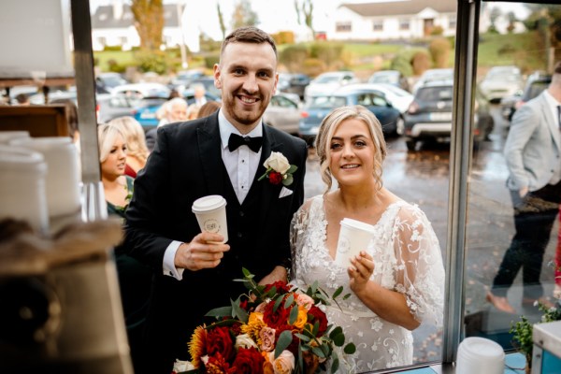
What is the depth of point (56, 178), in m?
0.709
